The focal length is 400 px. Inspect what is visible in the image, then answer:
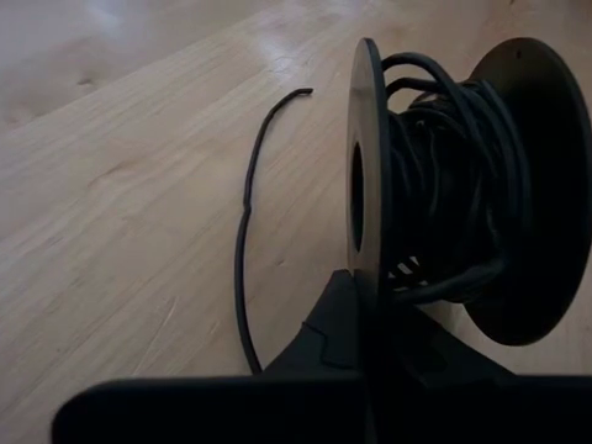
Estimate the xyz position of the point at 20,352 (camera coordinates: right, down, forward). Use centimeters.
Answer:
(-6.7, 3.2, 10.1)

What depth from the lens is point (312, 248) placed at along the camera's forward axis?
0.422 ft

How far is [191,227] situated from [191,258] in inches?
0.48

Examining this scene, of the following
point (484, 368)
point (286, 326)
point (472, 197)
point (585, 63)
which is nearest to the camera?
point (484, 368)

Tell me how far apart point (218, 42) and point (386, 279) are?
0.19 meters

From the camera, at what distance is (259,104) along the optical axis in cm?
18.2

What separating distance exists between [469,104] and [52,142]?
14.5 cm

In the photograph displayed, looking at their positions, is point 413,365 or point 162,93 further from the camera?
point 162,93

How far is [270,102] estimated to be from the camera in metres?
0.18

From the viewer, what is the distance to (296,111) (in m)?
0.18

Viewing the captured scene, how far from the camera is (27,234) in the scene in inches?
4.92

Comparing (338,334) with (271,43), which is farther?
(271,43)

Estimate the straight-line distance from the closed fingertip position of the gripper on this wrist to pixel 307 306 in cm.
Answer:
1.7

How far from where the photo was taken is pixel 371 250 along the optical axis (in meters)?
0.08

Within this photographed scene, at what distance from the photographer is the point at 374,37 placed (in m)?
0.24

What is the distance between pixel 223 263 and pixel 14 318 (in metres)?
0.05

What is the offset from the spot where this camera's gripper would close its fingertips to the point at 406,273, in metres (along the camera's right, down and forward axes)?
(0.007, -0.008, -0.019)

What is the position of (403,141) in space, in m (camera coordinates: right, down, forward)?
(0.024, -0.018, 0.088)

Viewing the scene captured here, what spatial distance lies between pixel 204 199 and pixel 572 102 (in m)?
0.11

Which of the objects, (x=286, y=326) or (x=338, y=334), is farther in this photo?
(x=286, y=326)

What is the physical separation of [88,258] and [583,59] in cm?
30.8

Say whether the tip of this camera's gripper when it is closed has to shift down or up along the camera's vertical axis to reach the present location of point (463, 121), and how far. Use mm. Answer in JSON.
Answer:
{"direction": "up", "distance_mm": 42}

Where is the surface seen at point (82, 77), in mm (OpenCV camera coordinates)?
(-95, -65, 186)

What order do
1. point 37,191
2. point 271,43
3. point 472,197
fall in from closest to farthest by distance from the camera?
point 472,197 → point 37,191 → point 271,43

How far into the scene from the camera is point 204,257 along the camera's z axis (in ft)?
0.41

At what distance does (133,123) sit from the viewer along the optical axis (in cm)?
16.6

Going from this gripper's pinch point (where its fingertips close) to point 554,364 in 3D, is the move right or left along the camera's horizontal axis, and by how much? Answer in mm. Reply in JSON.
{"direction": "right", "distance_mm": 54}
